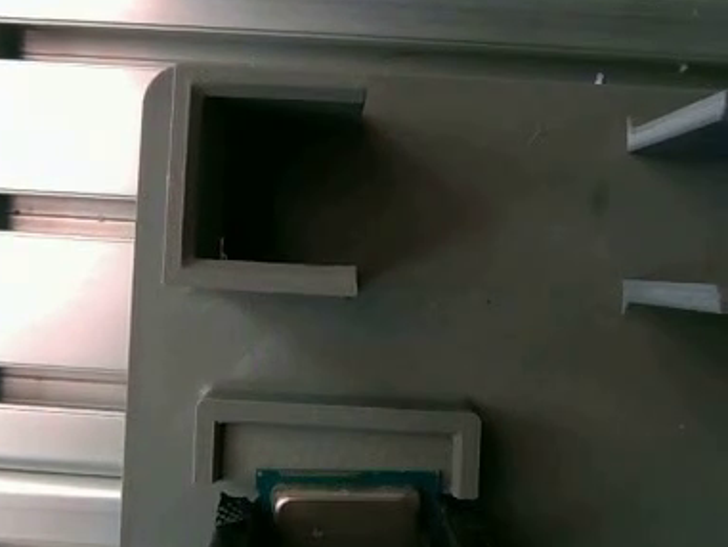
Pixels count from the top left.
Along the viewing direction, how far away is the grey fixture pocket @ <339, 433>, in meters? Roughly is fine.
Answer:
0.16 meters
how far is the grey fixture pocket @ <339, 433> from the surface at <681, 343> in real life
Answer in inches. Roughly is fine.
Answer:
3 inches
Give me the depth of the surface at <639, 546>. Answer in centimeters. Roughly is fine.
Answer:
17 centimeters
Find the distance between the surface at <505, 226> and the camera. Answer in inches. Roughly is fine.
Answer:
7 inches
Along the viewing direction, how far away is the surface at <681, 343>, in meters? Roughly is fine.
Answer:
0.17 meters
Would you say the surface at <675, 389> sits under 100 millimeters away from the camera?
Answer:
no
